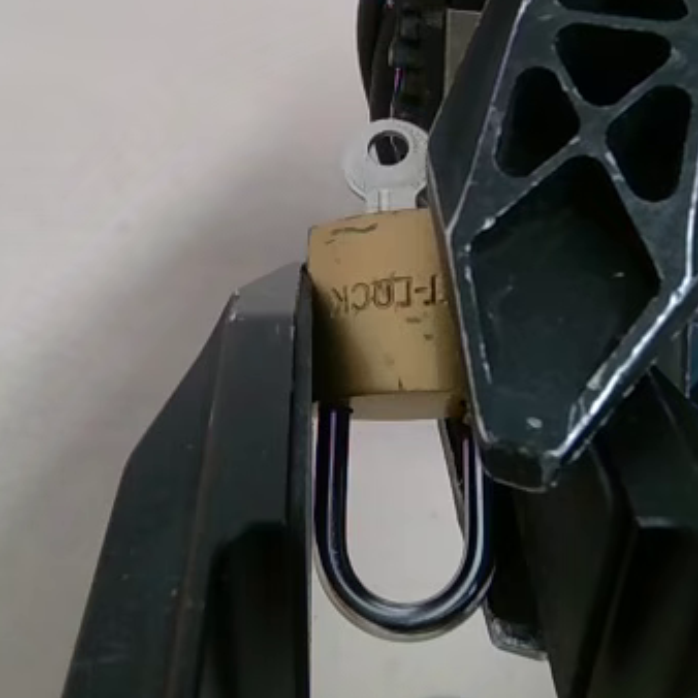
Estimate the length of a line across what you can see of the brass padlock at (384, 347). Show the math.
Actual size: about 6.2 cm
Opposite edges: (364, 132), (412, 636)
Size in pixels = sqrt((412 - 364)^2 + (636 - 132)^2) = 506 px
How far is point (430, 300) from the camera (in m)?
0.085
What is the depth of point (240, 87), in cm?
40.7
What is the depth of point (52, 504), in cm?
22.1
